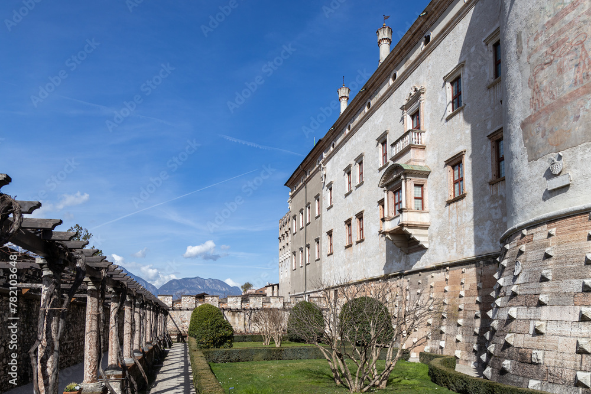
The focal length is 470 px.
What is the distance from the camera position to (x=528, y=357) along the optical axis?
922 centimetres

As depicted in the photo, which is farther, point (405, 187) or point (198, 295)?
point (198, 295)

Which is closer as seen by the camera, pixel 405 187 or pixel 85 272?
pixel 85 272

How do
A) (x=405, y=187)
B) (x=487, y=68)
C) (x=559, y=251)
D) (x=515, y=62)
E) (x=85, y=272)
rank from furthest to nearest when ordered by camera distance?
(x=405, y=187) > (x=487, y=68) > (x=515, y=62) > (x=559, y=251) > (x=85, y=272)

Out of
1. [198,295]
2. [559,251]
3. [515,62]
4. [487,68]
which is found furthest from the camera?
[198,295]

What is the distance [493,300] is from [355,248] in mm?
14383

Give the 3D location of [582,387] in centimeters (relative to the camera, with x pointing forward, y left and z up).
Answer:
(794, -484, -321)

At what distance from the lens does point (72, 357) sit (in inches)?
719

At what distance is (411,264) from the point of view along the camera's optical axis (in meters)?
20.0

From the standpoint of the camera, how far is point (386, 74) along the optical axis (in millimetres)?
23672

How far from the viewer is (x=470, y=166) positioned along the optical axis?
16.2 meters

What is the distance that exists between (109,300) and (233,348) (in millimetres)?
6318

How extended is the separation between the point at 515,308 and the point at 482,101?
8030 mm

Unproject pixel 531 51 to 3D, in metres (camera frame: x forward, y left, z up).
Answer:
(11.35, -5.68, 3.52)

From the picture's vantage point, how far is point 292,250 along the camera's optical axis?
43312 millimetres

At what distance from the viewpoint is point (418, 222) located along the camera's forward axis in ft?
61.1

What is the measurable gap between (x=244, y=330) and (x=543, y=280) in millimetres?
29790

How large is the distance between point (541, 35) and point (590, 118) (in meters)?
2.69

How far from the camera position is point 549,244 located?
9.97 meters

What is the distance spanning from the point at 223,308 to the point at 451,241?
2359 cm

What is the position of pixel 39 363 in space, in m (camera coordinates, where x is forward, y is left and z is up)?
(6.15, 3.34, -2.18)

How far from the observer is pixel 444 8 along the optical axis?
1841cm
